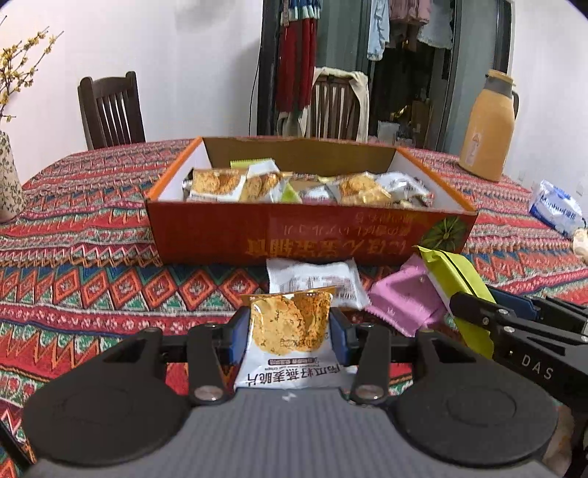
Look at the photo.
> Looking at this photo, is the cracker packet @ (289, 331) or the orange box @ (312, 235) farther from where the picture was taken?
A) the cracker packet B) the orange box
B)
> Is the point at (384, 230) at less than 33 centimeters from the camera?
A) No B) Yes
B)
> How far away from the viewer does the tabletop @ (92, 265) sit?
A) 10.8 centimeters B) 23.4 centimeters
B)
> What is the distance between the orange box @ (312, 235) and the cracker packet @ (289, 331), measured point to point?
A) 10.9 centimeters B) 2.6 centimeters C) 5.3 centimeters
A)
